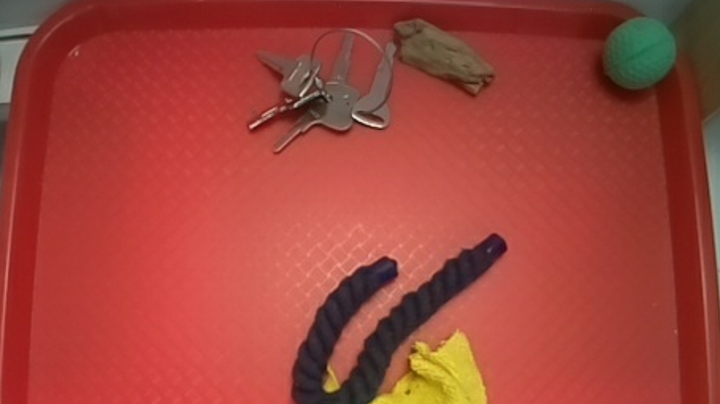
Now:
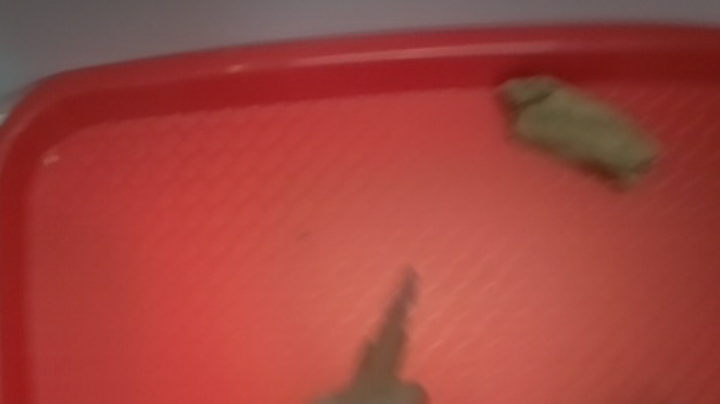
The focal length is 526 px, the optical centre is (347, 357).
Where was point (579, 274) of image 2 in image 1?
[440, 148]
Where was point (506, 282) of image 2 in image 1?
[391, 151]
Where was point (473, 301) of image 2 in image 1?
[368, 162]
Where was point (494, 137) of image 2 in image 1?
[387, 58]
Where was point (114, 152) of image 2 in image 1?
[123, 52]
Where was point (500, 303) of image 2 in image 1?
[386, 164]
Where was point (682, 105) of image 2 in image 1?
[515, 47]
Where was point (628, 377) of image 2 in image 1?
[472, 217]
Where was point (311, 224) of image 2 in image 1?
[260, 106]
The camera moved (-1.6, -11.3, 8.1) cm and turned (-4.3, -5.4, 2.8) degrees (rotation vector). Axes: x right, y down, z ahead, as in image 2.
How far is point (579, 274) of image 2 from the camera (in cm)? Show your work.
Same point in image 1: (440, 148)
Lens distortion: small
Corrected for the turn = (440, 148) rotated by (4.3, 5.4, -2.8) degrees = (484, 90)
Shift in y = 90 - 274 = -184 px
Pixels from centre = 90 - 357 = -267 px
Depth = (focal length * move down - pixels from centre * move ahead) / shift = (526 * (-11.3) - (-267) * 8.1) / (-184) = (-5943.8 - (-2162.7)) / (-184) = -3781.1 / (-184) = 20.5 cm
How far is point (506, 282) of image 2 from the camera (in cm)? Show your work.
Same point in image 1: (391, 151)
Lens distortion: small
Corrected for the turn = (391, 151) rotated by (4.3, 5.4, -2.8) degrees = (432, 98)
Shift in y = 98 - 282 = -184 px
Pixels from centre = 98 - 357 = -259 px
Depth = (focal length * move down - pixels from centre * move ahead) / shift = (526 * (-11.3) - (-259) * 8.1) / (-184) = (-5943.8 - (-2097.9)) / (-184) = -3845.9 / (-184) = 20.9 cm
